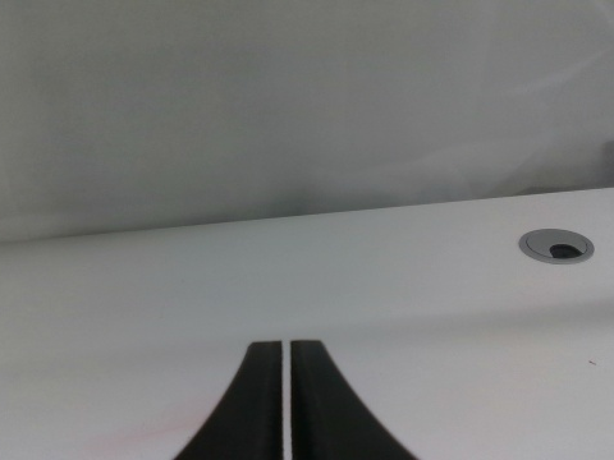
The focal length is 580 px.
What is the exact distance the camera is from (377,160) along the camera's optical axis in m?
0.594

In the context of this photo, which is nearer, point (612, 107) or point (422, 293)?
point (422, 293)

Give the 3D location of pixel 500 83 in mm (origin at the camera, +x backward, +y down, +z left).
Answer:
(-573, -141, -185)

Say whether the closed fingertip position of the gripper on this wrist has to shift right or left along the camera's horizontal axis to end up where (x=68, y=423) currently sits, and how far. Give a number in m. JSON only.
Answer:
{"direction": "left", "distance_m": 0.148}

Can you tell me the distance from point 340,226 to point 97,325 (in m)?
0.238

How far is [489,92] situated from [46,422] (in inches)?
18.79

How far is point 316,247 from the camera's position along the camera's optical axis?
526mm

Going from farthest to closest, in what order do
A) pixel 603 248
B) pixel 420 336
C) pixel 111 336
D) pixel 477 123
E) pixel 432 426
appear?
pixel 477 123, pixel 603 248, pixel 111 336, pixel 420 336, pixel 432 426

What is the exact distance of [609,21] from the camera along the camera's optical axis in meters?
0.559

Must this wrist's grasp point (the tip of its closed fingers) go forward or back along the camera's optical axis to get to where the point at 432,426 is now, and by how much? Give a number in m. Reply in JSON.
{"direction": "forward", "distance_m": 0.218}

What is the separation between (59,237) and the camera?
0.593m

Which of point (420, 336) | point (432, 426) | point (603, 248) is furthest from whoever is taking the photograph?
point (603, 248)

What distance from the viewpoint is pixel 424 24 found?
0.534 metres

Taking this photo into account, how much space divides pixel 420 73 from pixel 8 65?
0.378 meters

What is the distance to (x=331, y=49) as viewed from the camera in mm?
532

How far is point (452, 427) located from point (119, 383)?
8.42 inches

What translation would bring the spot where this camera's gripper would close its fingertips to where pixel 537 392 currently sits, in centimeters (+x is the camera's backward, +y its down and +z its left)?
(-23.6, 6.5, -13.7)

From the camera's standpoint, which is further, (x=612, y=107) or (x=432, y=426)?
(x=612, y=107)

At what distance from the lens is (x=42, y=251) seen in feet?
1.849

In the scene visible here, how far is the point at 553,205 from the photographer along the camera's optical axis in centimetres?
56.5

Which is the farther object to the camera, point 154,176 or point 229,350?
point 154,176

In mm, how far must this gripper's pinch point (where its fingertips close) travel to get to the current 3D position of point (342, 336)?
296

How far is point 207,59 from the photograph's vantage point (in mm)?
522

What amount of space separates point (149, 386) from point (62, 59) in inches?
12.19

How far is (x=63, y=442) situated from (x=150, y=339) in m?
0.101

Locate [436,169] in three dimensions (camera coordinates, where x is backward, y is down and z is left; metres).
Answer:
(-0.607, -0.063, -0.133)

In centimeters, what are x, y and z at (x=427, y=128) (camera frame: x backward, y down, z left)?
(-58.4, -10.1, -11.9)
